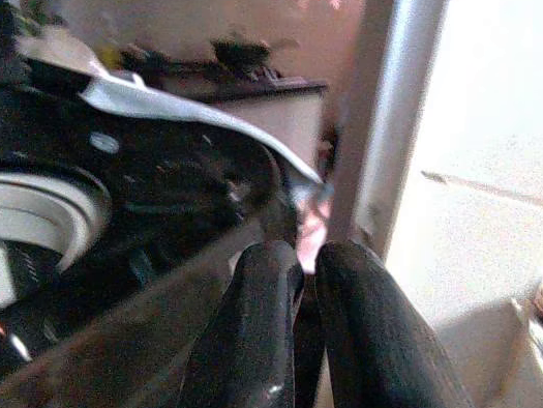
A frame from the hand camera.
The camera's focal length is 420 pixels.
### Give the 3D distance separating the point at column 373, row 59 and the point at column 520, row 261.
My estimate is 9.7 inches.

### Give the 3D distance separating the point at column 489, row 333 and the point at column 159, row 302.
My estimate is 13.6 inches.

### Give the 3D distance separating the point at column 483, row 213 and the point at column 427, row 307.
My estimate is 4.6 inches.

